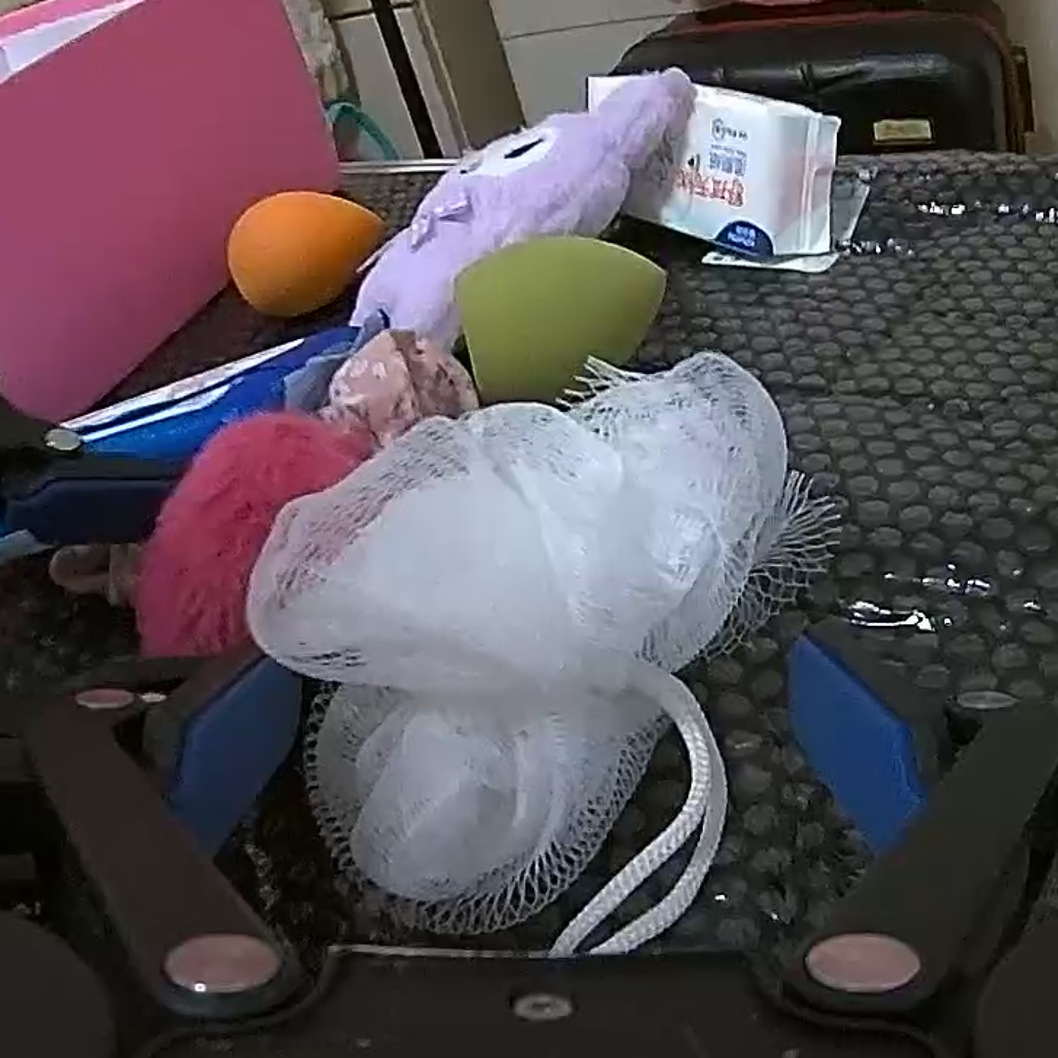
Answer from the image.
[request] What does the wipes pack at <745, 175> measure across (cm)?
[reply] 5.0 cm wide.
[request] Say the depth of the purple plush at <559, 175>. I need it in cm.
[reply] About 29.7 cm from the camera.
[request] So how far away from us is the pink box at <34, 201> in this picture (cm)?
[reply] Depth: 31.2 cm.
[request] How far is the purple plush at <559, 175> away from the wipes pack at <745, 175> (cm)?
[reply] Looks like 5.2 cm.
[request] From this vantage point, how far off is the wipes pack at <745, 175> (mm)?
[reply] Somewhere near 292 mm.
